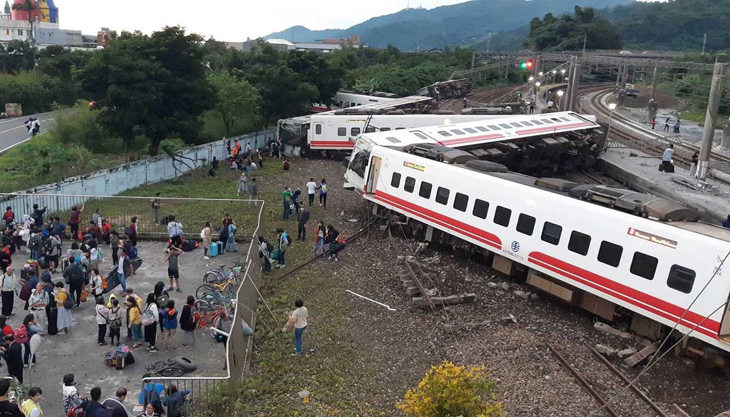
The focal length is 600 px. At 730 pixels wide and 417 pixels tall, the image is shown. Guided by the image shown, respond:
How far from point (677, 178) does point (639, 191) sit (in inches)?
61.9

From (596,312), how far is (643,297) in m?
1.59

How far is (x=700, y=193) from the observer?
78.2ft

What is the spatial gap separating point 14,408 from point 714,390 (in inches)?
459

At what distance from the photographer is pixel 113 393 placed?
424 inches

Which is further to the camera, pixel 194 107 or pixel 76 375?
pixel 194 107

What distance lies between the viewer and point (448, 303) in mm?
14547

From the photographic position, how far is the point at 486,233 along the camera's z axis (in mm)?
16141

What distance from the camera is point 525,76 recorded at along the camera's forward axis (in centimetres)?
7362

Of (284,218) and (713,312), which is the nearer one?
(713,312)

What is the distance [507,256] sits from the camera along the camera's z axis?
1546cm

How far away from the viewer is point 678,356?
12031 millimetres

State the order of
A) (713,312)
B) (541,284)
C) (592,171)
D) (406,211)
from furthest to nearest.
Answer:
(592,171) → (406,211) → (541,284) → (713,312)

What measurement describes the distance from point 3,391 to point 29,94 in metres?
52.9

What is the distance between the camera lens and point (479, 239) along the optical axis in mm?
16359

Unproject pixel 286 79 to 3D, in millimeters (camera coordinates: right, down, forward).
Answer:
(-5144, -8492, 39469)

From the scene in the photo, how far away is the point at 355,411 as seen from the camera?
1049 centimetres

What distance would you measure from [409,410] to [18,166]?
89.2 ft

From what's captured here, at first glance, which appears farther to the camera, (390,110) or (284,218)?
(390,110)

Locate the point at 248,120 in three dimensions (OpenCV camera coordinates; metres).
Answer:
(-7.83, -5.94, 40.41)

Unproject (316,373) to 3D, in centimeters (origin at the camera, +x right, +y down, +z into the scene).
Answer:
(-95, 324, 1183)

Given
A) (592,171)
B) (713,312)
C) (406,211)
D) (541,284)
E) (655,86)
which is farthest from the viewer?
(655,86)

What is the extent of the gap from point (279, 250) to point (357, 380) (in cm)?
670
